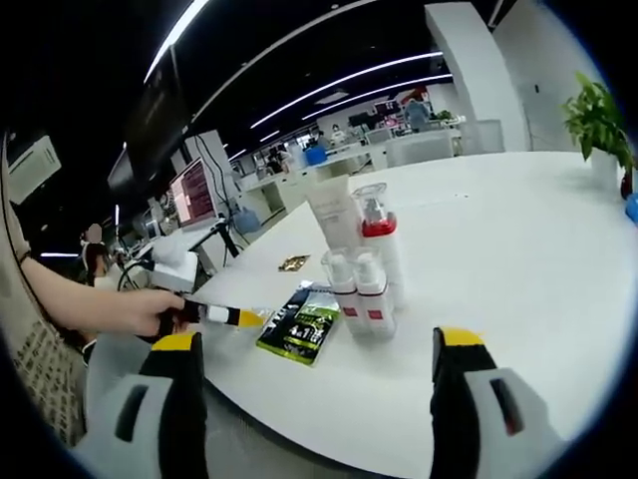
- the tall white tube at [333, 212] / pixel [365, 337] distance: 161 mm.
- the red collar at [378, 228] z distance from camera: 216 mm.
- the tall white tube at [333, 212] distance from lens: 240 mm.
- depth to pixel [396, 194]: 652 mm.
